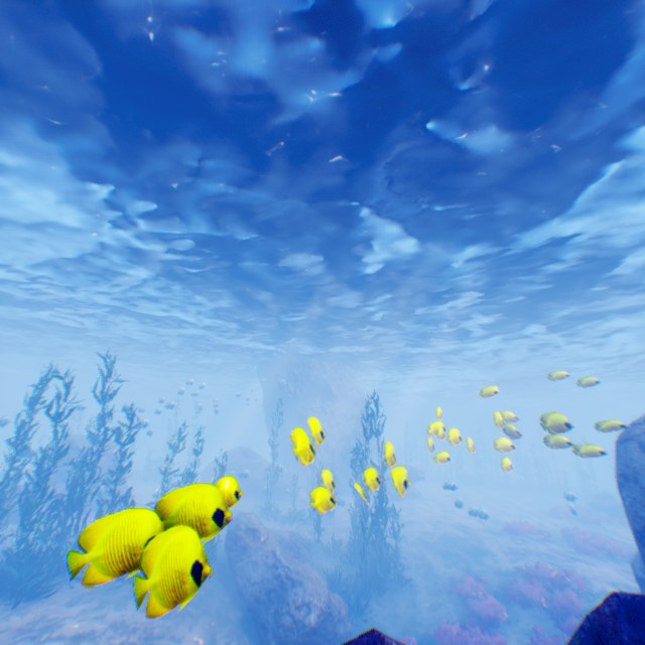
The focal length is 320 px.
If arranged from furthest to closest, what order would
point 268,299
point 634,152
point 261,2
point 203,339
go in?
point 203,339 > point 268,299 > point 634,152 > point 261,2

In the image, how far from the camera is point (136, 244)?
1382 centimetres

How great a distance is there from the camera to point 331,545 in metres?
17.1

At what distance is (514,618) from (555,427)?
32.2 feet

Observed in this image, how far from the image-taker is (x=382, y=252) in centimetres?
1353

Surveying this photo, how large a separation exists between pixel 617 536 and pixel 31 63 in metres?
34.6

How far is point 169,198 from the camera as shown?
1090cm

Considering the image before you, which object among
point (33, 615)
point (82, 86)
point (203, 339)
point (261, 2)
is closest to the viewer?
point (261, 2)

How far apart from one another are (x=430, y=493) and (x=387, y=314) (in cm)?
2335

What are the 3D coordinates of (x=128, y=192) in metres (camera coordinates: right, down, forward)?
(-6.47, -4.32, 10.75)

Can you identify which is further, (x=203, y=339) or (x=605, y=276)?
(x=203, y=339)

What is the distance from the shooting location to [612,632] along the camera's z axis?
9.05 ft

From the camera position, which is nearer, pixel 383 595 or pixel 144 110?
pixel 144 110

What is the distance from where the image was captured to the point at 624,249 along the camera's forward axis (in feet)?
41.1

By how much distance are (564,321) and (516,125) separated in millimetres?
16977

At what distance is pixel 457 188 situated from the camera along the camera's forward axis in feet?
32.4

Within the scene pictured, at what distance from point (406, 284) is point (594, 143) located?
8926 mm

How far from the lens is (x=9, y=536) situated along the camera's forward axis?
1545 centimetres

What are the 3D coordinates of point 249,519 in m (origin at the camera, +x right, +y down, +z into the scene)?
(-3.27, 8.83, 14.45)

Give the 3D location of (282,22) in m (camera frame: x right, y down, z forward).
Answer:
(-0.75, -5.64, 6.06)

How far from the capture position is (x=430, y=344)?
26.5 metres

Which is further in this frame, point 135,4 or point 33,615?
point 33,615

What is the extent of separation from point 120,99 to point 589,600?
73.7 feet
